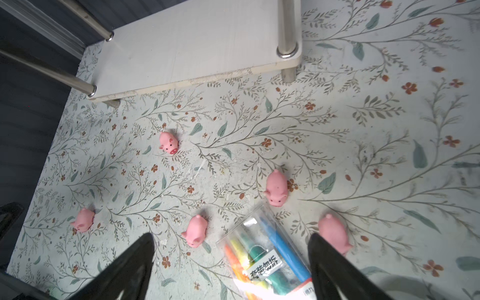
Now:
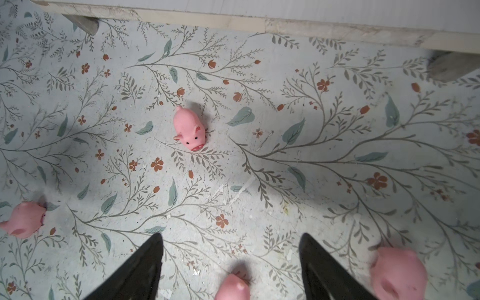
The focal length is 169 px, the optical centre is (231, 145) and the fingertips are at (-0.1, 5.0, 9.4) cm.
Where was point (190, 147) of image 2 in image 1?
[169, 152]
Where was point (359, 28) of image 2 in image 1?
[224, 74]
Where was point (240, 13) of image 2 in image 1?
[178, 80]
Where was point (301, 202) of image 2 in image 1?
[230, 166]
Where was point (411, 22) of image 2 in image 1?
[241, 66]
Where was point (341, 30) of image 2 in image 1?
[219, 76]
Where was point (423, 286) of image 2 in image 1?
[283, 186]
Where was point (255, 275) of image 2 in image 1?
[210, 215]
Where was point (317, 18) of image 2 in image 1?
[207, 74]
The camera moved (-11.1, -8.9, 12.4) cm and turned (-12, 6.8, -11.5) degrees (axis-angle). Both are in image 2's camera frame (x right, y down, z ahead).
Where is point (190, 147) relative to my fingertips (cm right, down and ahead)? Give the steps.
In image 1: (169, 152)
Lens distortion: small
Without the rotation = (169, 152) rotated by (12, -6.8, 11.5) degrees = (147, 100)
Disparity in y = 100 - 147 = -47 px
Pixels from centre = 100 - 145 = -45 px
Depth = (focal length * move down - pixels from centre * move ahead) / disparity = (169 * (-8.9) - (-45) * 12.4) / (-47) = (-1504.1 - (-558)) / (-47) = -946.1 / (-47) = 20.1 cm
Right of the camera = (x - centre x) * depth / focal length = (190 - 231) * 20.1 / 169 = -4.9 cm
Down from the camera = (y - centre y) * depth / focal length = (147 - 145) * 20.1 / 169 = 0.2 cm
Offset = (right, down, depth) - fingertips = (-4.9, 0.2, 20.1) - (-0.1, 5.0, 9.4) = (-4.8, -4.8, 10.7) cm
Between the fingers? no
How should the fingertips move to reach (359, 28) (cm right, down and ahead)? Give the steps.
In image 1: (224, 74)
Lens distortion: small
Without the rotation = (224, 74) rotated by (12, -6.8, 11.5) degrees = (222, 25)
Disparity in x = 222 - 359 = -137 px
Pixels from centre = 222 - 231 = -9 px
Depth = (focal length * move right - pixels from centre * move ahead) / disparity = (169 * (-11.1) - (-9) * 12.4) / (-137) = (-1875.9 - (-111.6)) / (-137) = -1764.3 / (-137) = 12.9 cm
Right of the camera: about 9.9 cm
Down from the camera: about -8.4 cm
Offset = (right, down, depth) - fingertips = (9.9, -8.4, 12.9) - (-0.1, 5.0, 9.4) = (10.0, -13.4, 3.5) cm
Between the fingers? no
